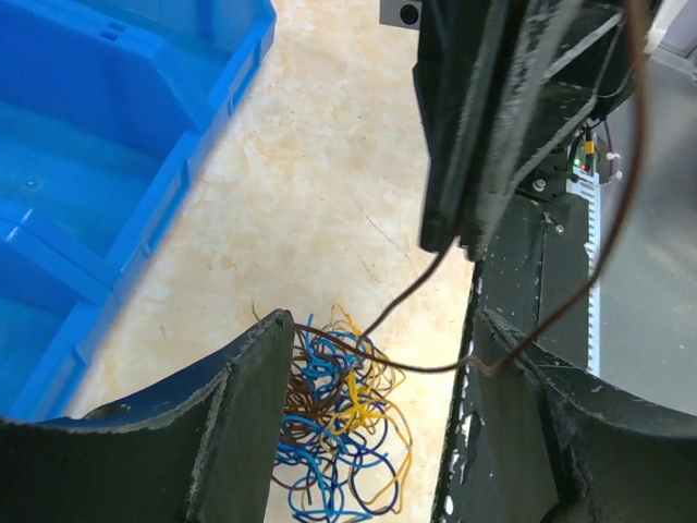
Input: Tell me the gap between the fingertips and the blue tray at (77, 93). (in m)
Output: 0.348 m
